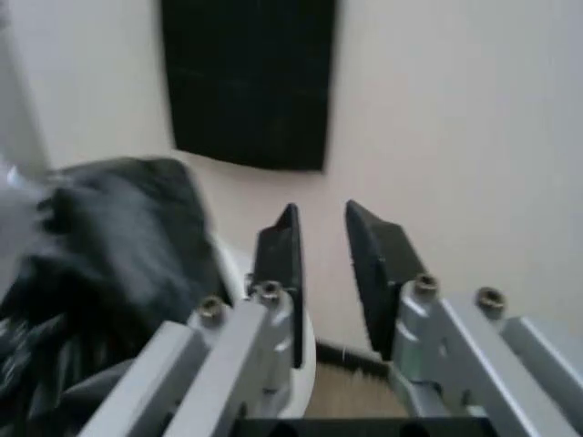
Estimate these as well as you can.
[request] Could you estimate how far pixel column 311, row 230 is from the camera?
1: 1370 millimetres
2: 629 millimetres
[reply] 2
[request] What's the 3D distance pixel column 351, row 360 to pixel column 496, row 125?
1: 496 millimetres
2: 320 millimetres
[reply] 1
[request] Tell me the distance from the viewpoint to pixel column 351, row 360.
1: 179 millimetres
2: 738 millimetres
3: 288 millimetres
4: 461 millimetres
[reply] 2
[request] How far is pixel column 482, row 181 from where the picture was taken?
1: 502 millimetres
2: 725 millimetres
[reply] 1
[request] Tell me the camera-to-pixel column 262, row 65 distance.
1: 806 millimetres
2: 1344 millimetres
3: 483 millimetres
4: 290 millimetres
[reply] 3
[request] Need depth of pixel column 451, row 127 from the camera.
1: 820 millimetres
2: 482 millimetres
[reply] 2
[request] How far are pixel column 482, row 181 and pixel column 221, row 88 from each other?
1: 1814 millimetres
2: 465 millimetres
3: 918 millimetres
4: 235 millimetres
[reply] 2
